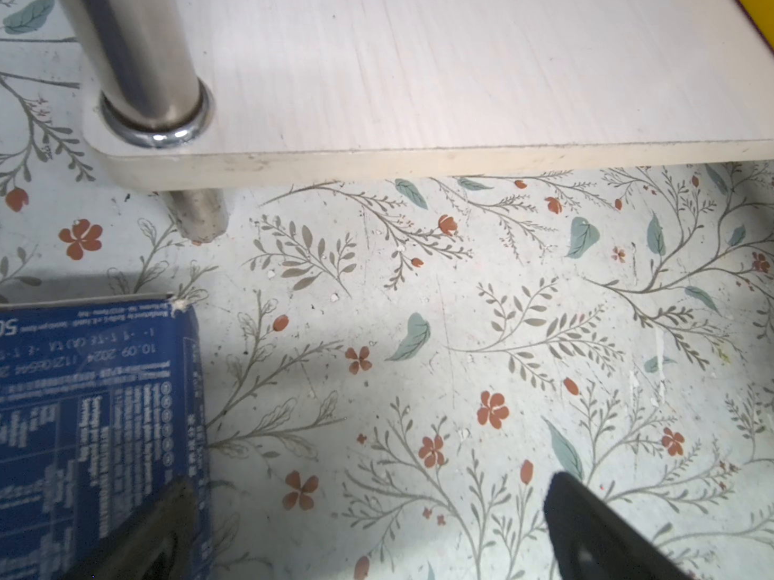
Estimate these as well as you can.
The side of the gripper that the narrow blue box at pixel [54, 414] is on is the left.
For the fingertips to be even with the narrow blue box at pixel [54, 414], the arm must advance 14 millimeters.
